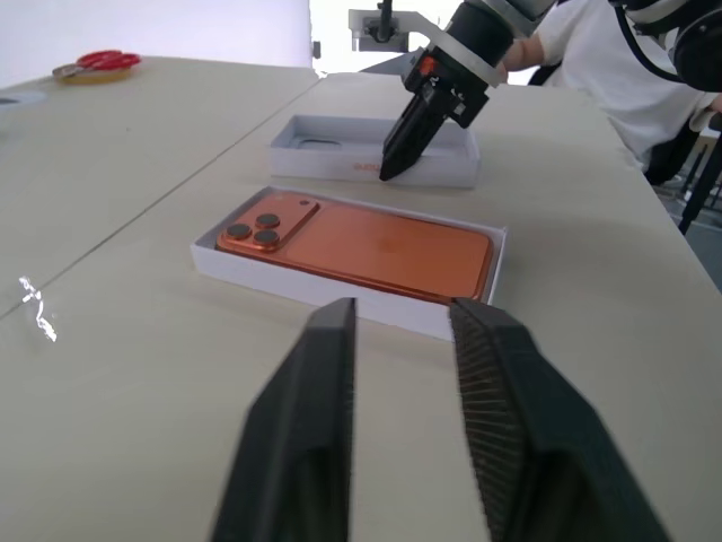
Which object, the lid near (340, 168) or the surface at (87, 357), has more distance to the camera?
That would be the lid near (340, 168).
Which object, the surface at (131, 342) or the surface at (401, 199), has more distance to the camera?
That would be the surface at (401, 199).
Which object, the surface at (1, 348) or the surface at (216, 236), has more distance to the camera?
That would be the surface at (216, 236).
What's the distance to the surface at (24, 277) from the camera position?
Looks like 27.6cm.
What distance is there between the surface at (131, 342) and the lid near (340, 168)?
About 22.7cm.
